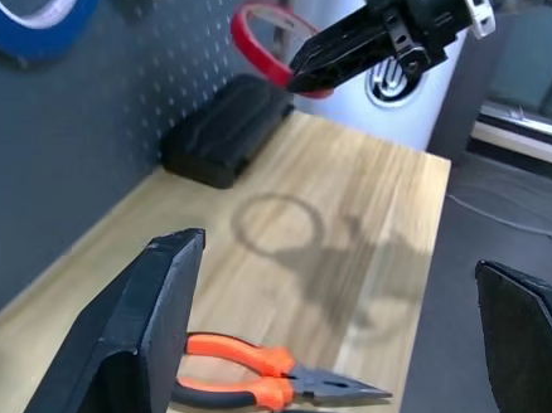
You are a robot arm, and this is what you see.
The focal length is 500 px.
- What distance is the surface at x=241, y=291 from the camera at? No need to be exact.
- approximately 40 cm
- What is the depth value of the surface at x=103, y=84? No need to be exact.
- approximately 38 cm
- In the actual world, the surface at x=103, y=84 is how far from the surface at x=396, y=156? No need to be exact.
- approximately 33 cm
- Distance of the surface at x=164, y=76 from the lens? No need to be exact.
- approximately 45 cm
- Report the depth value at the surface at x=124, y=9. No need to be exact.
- approximately 38 cm
